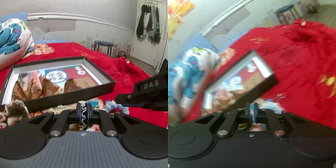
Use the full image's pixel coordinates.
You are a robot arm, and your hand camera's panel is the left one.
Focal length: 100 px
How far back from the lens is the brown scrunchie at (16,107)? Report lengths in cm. ~15.7 centimeters
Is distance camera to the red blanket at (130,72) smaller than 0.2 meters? No
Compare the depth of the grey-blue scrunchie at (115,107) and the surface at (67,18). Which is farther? The surface at (67,18)
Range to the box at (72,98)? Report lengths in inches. ~9.1 inches
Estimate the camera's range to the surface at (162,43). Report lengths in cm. ~178.7 centimeters
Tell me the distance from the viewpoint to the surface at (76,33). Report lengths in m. ~1.365 meters
